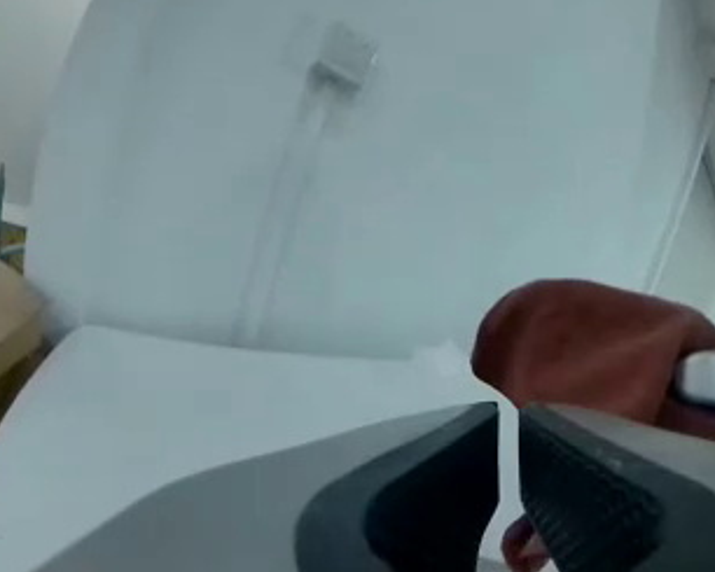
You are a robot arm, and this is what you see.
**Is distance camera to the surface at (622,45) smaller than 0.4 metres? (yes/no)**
no

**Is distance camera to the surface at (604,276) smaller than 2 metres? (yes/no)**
yes

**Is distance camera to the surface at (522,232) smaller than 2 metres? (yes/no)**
yes

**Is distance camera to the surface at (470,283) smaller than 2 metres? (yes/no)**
yes

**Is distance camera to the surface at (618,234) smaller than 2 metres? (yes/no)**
yes

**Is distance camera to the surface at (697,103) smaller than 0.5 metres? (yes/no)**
no

